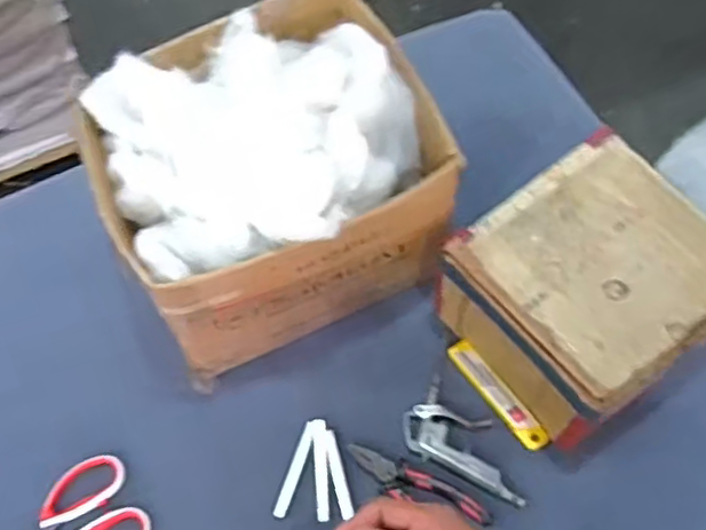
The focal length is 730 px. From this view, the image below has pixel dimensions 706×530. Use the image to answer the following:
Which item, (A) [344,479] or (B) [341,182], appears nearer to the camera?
(B) [341,182]

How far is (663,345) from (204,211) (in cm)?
42.2

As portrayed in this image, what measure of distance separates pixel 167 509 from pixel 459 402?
0.318 meters

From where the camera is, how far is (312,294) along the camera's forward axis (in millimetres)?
720

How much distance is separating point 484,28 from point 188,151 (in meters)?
0.522

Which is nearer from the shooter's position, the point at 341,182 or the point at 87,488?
the point at 341,182

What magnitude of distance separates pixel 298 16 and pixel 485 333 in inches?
14.37

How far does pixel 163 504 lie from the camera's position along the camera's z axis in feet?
2.284

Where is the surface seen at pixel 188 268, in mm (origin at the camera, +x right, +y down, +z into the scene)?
(-141, 6, 626)

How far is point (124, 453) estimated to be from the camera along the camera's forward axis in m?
0.723

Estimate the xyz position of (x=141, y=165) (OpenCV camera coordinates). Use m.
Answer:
(-0.192, -0.085, 0.678)

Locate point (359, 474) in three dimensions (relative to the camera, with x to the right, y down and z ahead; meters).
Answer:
(0.006, 0.212, 0.708)

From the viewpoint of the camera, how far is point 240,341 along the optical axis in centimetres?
72.8

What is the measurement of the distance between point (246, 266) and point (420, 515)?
0.863 feet

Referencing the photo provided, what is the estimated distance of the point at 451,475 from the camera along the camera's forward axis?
699mm

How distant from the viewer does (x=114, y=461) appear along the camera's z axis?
722mm

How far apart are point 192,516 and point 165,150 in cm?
35.2

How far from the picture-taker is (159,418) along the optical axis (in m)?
0.732

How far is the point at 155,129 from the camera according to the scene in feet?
2.260

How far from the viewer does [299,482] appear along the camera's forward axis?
0.704 meters
